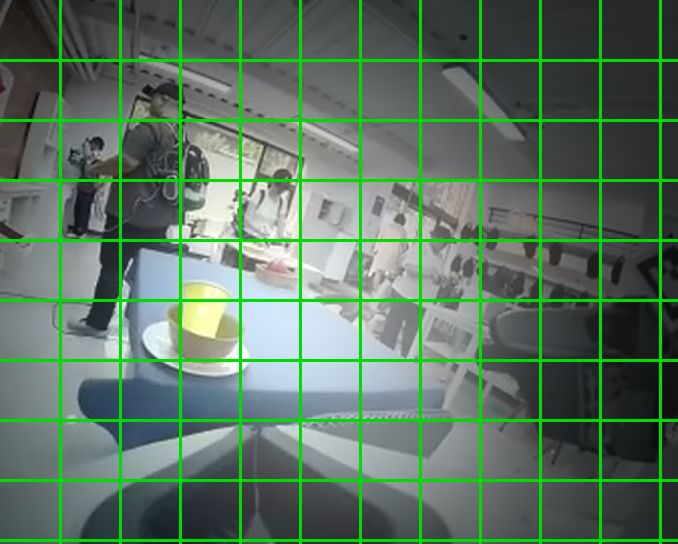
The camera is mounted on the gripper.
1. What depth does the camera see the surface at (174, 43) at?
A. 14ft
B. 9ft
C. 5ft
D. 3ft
B
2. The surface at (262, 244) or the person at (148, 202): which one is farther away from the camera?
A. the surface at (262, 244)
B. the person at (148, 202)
A
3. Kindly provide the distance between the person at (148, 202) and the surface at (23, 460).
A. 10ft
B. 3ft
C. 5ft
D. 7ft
C
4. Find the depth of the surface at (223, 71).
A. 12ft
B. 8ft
A
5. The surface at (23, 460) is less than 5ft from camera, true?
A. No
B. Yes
B
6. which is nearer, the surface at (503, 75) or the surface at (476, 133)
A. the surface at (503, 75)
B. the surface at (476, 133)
A
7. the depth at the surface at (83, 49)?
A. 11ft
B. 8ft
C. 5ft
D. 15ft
B
